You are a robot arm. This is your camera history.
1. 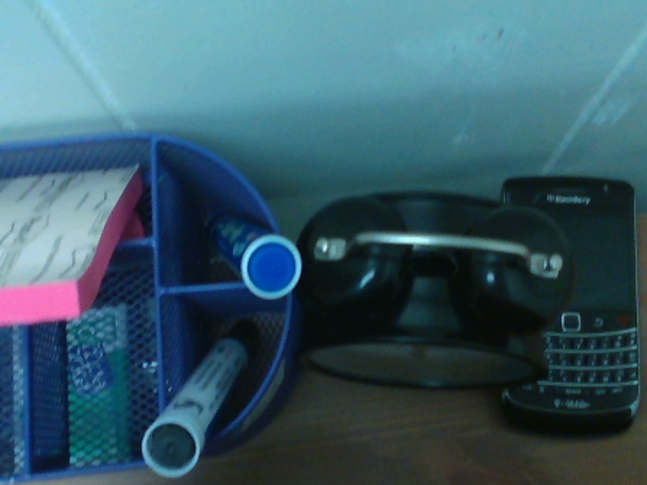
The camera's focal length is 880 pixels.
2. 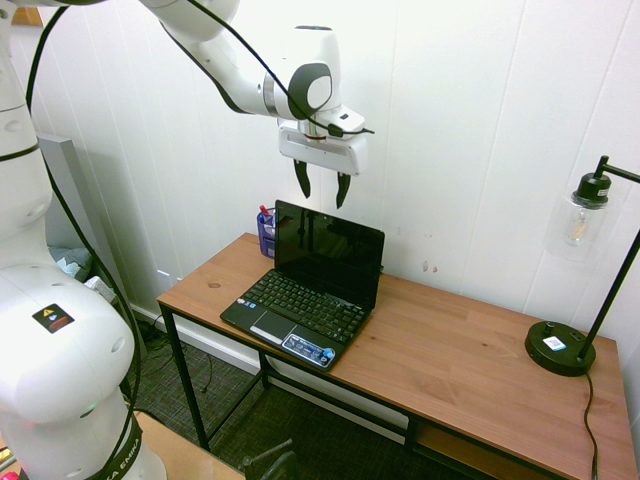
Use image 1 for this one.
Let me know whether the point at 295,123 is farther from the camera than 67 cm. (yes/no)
No
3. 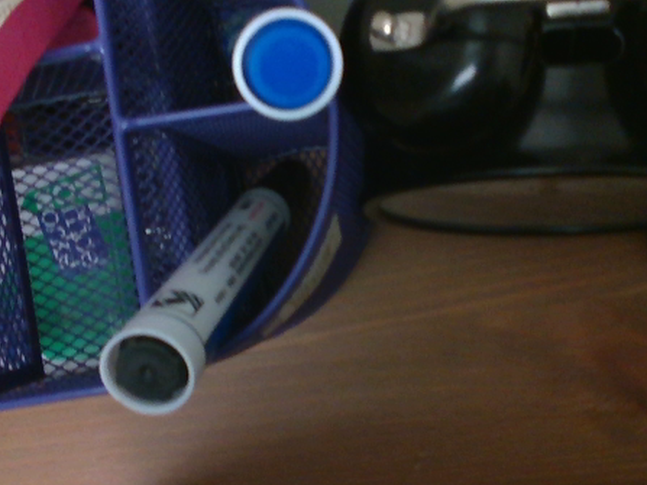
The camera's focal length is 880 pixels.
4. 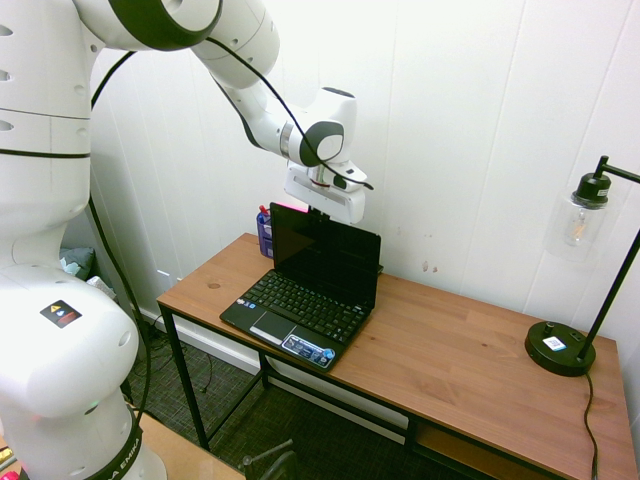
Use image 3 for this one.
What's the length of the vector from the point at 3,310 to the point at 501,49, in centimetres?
I get 13.2 cm.
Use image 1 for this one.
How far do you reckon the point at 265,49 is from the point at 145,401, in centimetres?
Estimated: 16.1 cm.
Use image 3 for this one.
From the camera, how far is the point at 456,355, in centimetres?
Somewhere near 26.2 cm.
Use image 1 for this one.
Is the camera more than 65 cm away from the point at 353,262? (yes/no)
No
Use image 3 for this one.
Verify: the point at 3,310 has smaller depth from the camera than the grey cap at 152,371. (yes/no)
No
